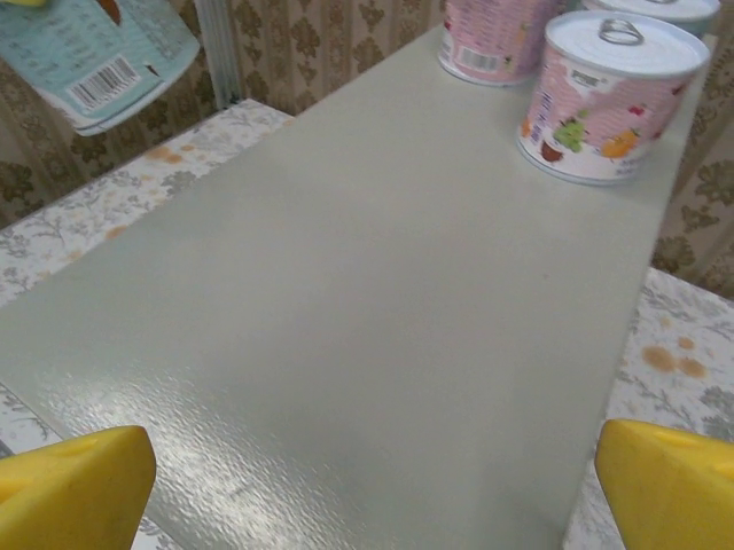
How far does the label located at column 98, row 52 lie from the point of view of this shot? The label located at column 98, row 52 has a depth from the camera of 18.0 cm.
Tell me how far into the scene point column 538, row 83 sits, measured from the camera. The camera sees point column 538, row 83 at a depth of 23.7 cm.
Identify whichever of point column 17, row 484 and point column 32, row 136 lies farther from the camera. As for point column 17, row 484 and point column 32, row 136, the farther away is point column 32, row 136.
What depth would a depth sensor at the camera report for point column 463, row 100? Point column 463, row 100 is at a depth of 29.7 cm.
What's the distance to the floor located at column 69, row 229 from the camera position? From where the picture was taken, the floor located at column 69, row 229 is about 68.7 cm away.
How much distance separates the camera from point column 351, row 441? Point column 351, row 441 appears at a camera distance of 14.3 cm.
Report the depth value at point column 6, row 257. Point column 6, row 257 sits 64.5 cm from the camera.
If you stretched a string from the label located at column 98, row 52 straight to the floor located at column 69, row 229, how long would it be? The straight-line distance between the label located at column 98, row 52 and the floor located at column 69, row 229 is 61.9 cm.
